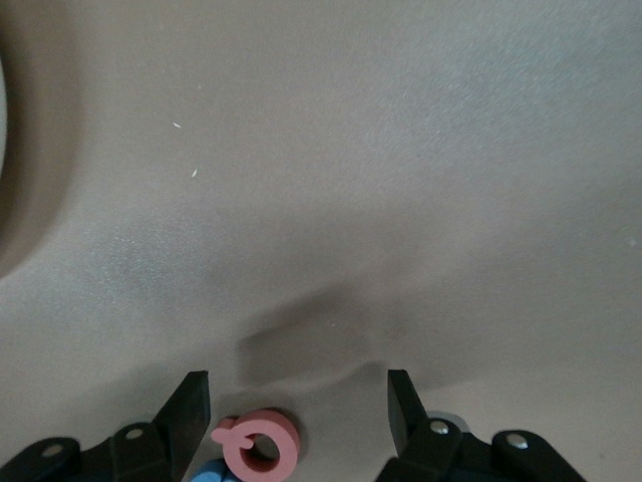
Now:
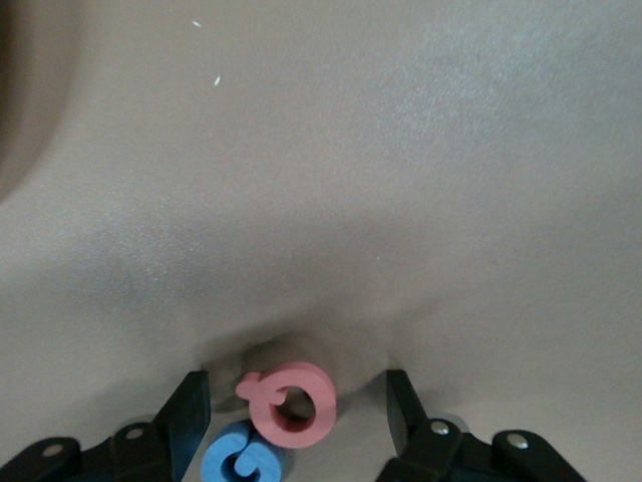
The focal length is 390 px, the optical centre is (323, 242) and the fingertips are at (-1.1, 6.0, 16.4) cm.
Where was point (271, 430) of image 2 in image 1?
[241, 469]
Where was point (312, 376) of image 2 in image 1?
[277, 425]
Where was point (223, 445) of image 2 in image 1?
[201, 481]
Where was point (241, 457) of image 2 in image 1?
out of view
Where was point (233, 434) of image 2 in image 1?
[209, 472]
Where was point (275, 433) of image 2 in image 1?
[245, 472]
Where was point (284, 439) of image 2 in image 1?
[253, 478]
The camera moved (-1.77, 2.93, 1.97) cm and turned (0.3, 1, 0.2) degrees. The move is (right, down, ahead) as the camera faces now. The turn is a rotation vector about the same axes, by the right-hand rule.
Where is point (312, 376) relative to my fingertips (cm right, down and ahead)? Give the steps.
Same point in image 1: (277, 425)
Lens distortion: small
Without the rotation = (277, 425) rotated by (-0.3, -1, -0.2) degrees = (271, 428)
Parallax in y = 428 - 376 = 52 px
Pixels from centre = 428 - 242 = 186 px
Depth = (focal length * move down - pixels from centre * move ahead) / parallax = (390 * 2.93 - 186 * 1.97) / 52 = (1142.7 - 366.42) / 52 = 776.28 / 52 = 14.9 cm
Right of the camera = (x - centre x) * depth / focal length = (312 - 323) * 14.9 / 390 = -0.4 cm
Down from the camera = (y - centre y) * depth / focal length = (376 - 242) * 14.9 / 390 = 5.1 cm
Offset = (right, down, depth) - fingertips = (-0.4, 5.1, 14.9) - (-1.1, 6.0, 16.4) = (0.7, -0.9, -1.5) cm
If I closed now, would that point be between the fingertips? maybe
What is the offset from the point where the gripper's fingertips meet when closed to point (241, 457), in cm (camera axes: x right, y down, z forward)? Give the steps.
Same point in image 1: out of view, so can't triangulate
Depth by eye: about 14.8 cm
Right of the camera = (x - centre x) * depth / focal length = (241 - 323) * 14.8 / 390 = -3.1 cm
Down from the camera = (y - centre y) * depth / focal length = (457 - 242) * 14.8 / 390 = 8.2 cm
Offset = (right, down, depth) - fingertips = (-3.1, 8.2, 14.8) - (-1.1, 6.0, 16.4) = (-2.0, 2.2, -1.6) cm
If I closed now, would that point be between the fingertips? no
